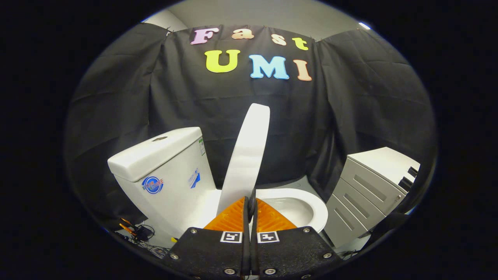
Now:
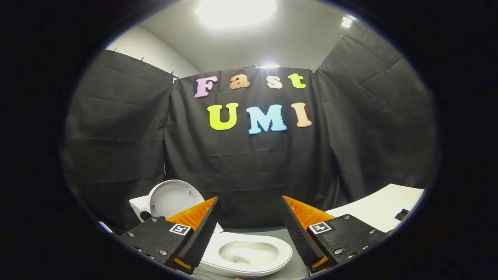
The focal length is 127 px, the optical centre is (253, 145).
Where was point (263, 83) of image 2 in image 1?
[268, 38]
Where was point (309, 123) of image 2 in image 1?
[310, 78]
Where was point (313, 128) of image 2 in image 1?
[312, 85]
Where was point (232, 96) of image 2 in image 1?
[233, 44]
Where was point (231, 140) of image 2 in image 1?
[230, 83]
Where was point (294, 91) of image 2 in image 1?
[297, 51]
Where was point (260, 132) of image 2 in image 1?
[263, 77]
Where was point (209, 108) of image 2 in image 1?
[207, 52]
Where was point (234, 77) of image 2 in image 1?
[237, 30]
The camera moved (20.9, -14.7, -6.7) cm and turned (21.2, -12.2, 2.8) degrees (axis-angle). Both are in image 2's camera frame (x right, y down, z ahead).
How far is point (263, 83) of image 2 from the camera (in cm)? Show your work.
In image 1: (268, 38)
Lens distortion: too large to triangulate
Estimated depth ~ 128.3 cm
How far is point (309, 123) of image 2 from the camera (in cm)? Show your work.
In image 1: (310, 78)
Lens distortion: too large to triangulate
Estimated depth ~ 118.5 cm
